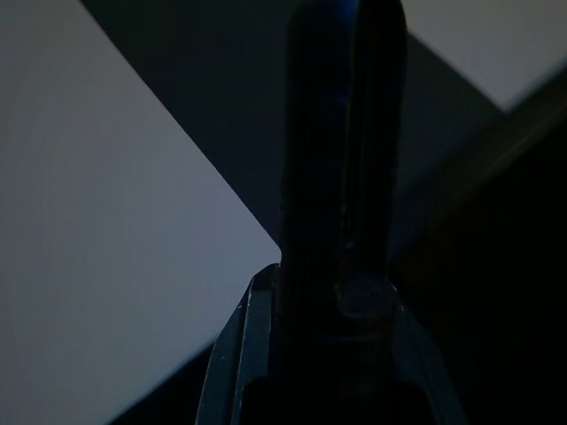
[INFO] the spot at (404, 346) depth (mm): 71
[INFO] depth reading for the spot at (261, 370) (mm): 65
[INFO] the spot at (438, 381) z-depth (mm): 64
